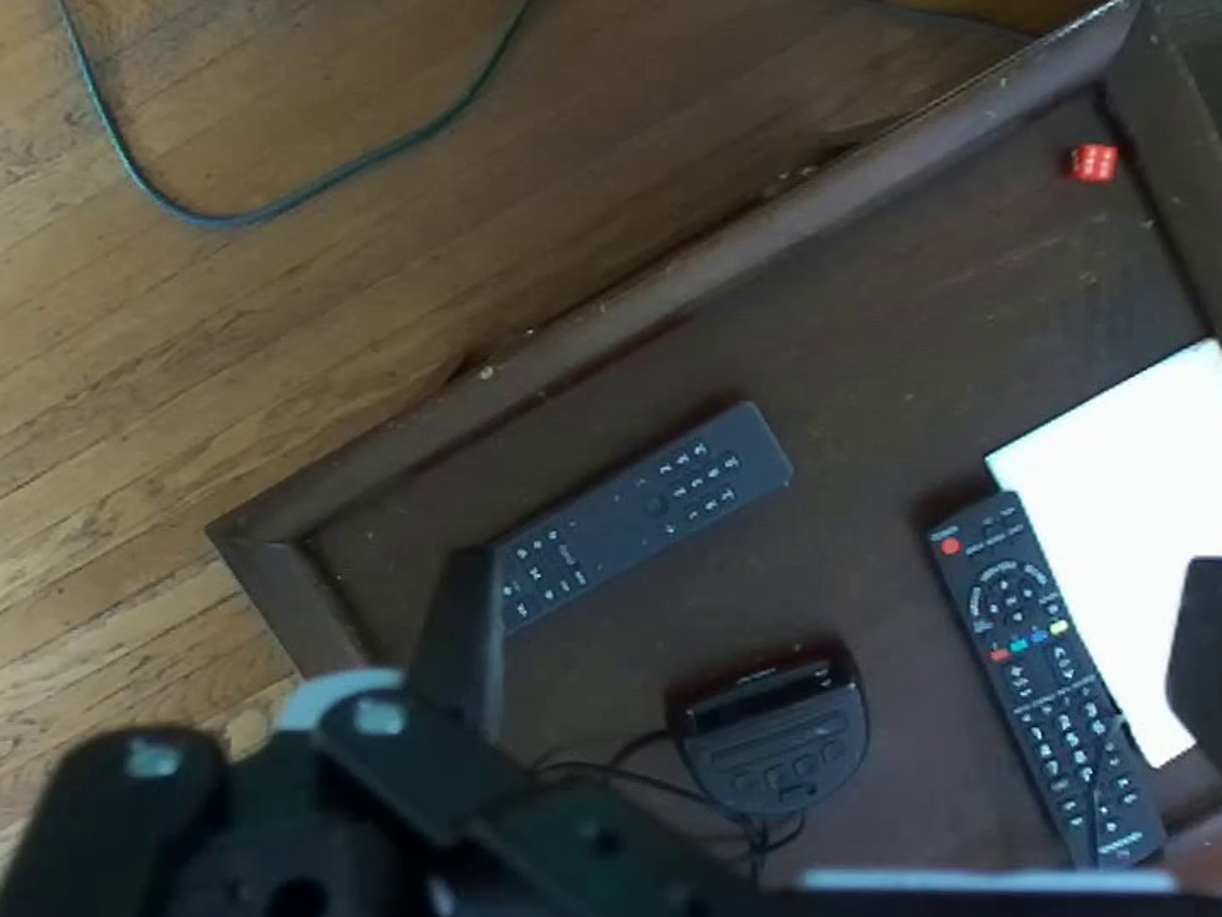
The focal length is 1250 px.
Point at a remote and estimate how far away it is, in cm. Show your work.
Location: (666, 511)
Opposite edges: (607, 477), (650, 556)
Apparent size = sqrt((650 - 607)^2 + (556 - 477)^2) = 90 px
True size: about 4.5 cm
Distance from the camera = focal length * true size / apparent size = 1250 * 4.5 / 90 = 62.5 cm
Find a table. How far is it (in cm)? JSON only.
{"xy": [946, 321], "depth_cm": 61.4}
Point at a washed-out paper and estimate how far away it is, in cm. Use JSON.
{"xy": [1178, 519], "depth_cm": 63.1}
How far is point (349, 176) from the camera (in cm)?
124.9
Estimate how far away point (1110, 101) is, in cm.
58.8
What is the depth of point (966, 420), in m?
0.62
